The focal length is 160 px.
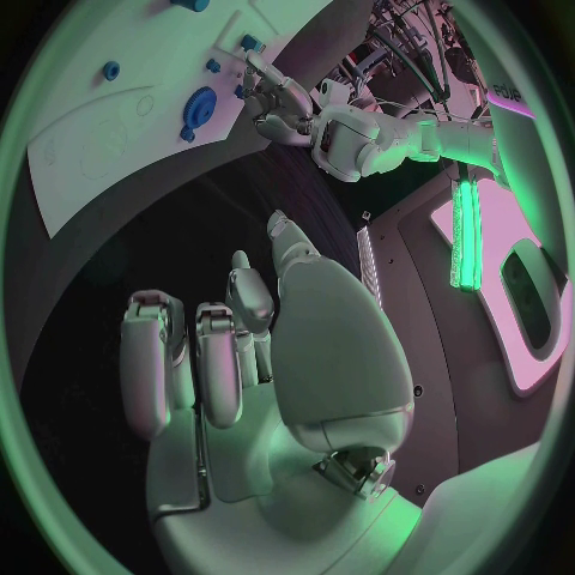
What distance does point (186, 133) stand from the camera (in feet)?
0.63

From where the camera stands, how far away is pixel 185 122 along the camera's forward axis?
0.18 meters

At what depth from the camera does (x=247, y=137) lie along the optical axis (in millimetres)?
441

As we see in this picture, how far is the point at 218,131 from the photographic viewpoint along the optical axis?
0.920 ft

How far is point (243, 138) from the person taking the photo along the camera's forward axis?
42.8cm

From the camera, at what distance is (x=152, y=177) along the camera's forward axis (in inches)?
8.57

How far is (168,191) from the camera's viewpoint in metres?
0.29

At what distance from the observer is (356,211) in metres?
2.53

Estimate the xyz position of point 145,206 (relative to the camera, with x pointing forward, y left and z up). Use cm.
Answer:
(24.8, 28.6, 13.5)

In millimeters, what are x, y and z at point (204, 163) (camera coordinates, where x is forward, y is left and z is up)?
(353, 210, 264)

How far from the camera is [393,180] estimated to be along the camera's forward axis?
199.4 centimetres

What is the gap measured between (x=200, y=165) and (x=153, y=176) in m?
0.16

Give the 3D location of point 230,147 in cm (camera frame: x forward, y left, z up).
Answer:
(41.1, 16.0, 34.3)
